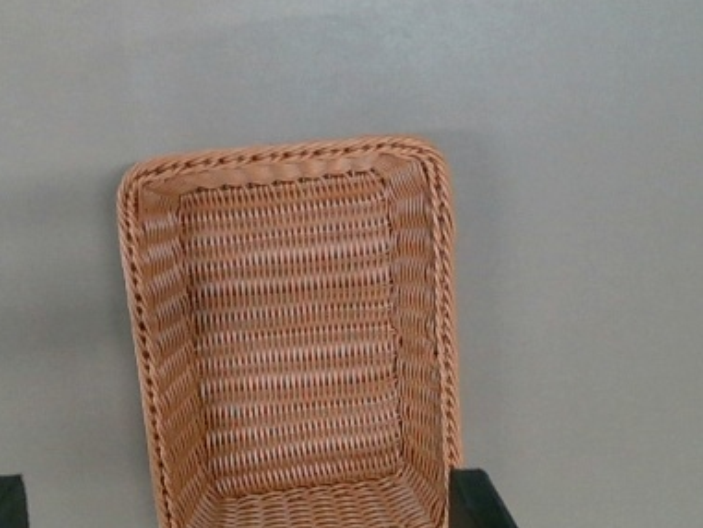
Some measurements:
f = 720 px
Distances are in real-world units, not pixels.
Q: How far off is point (x=576, y=301) from point (x=550, y=327)? Reply in plain English.
A: 1.2 inches
Q: Let me know whether the basket at (x=292, y=353) is farther from the camera than 40 inches. Reply YES or NO.
A: NO
Q: tape visible? Reply YES or NO.
A: NO
Q: distance camera point (x=679, y=283)
Reply in plain English.
A: 24.4 inches or so.
